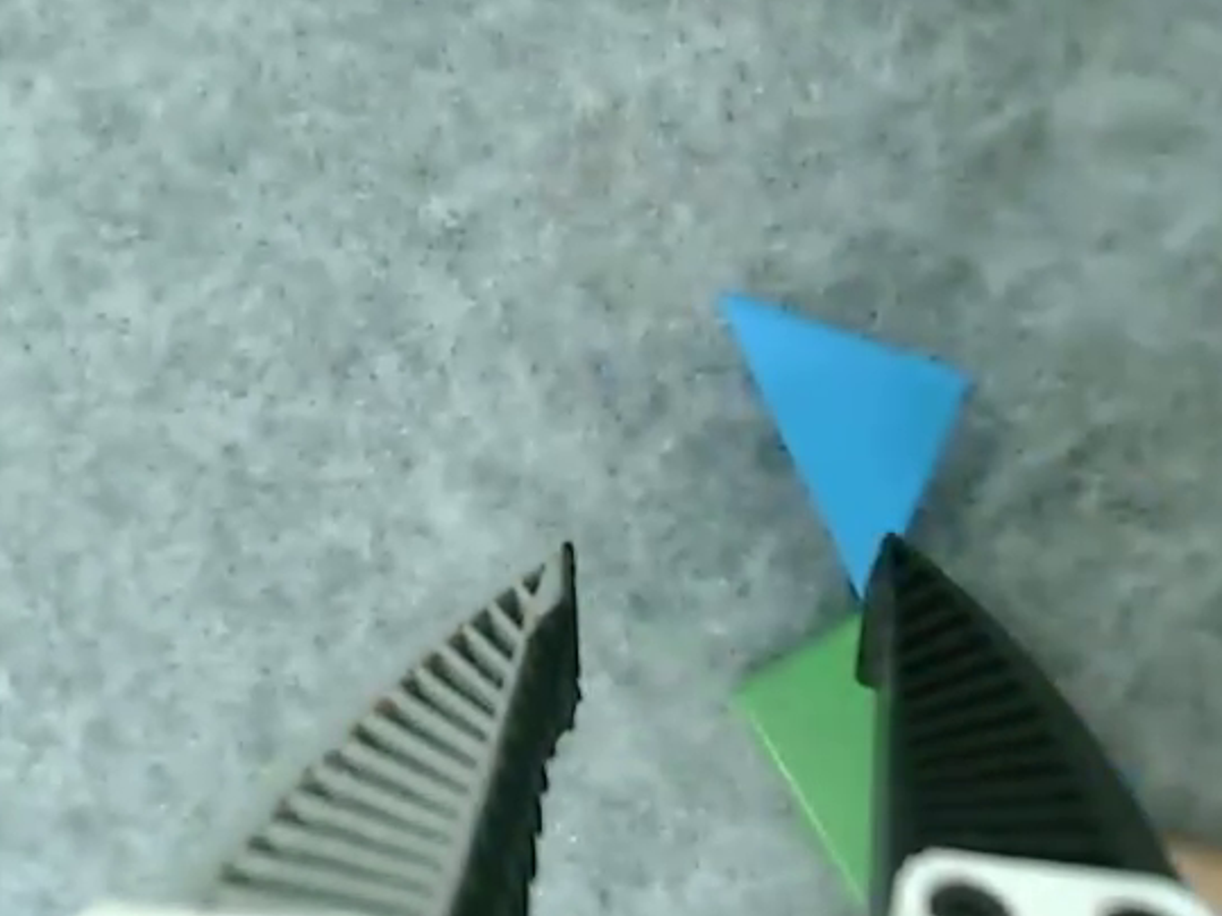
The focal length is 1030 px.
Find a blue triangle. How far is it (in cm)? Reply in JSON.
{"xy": [864, 413], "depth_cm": 12.9}
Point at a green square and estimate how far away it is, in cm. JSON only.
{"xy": [810, 710], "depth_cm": 13.7}
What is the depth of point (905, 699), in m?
0.098
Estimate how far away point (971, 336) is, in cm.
13.6
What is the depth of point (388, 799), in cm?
8.6
